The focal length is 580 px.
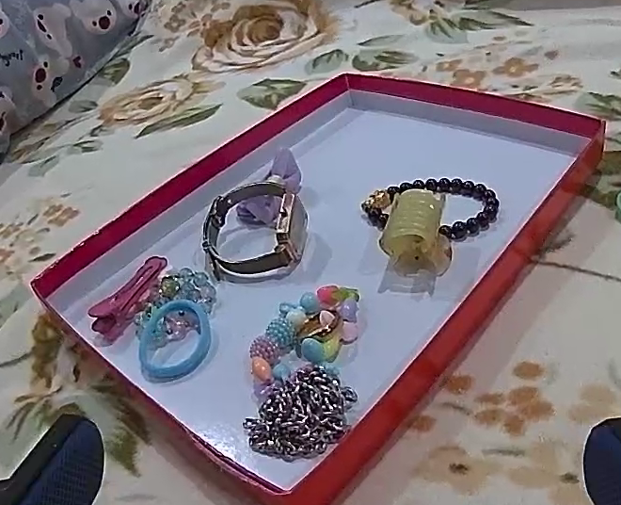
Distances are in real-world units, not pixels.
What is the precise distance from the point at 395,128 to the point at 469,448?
26.8cm

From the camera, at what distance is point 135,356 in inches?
10.91

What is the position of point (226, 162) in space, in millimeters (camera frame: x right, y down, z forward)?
(-57, -60, 383)

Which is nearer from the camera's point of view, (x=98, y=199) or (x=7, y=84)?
(x=98, y=199)

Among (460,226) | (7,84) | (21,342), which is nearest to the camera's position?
(460,226)

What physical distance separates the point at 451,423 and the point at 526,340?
0.170 ft

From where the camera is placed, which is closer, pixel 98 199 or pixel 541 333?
pixel 541 333

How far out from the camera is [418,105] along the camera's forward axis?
408mm

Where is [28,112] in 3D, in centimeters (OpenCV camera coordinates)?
(-37.2, -18.2, 68.3)

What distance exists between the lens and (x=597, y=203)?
0.978ft

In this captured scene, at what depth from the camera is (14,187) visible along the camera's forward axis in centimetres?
56.1

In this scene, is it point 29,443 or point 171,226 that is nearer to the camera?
point 29,443

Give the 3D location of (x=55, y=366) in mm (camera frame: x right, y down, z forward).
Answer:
(-149, 66, 309)

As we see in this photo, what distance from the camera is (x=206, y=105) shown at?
0.585 metres

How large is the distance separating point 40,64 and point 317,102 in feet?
1.466

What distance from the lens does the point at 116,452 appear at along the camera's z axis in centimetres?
22.4

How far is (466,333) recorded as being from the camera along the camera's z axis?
9.14 inches

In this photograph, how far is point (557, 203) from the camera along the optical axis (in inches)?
10.85

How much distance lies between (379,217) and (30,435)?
0.217m

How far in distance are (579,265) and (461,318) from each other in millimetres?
80

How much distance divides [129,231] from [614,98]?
35.3 centimetres

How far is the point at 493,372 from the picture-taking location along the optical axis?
0.219m

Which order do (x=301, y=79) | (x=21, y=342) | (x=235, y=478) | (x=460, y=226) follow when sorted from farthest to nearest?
(x=301, y=79) > (x=21, y=342) > (x=460, y=226) > (x=235, y=478)
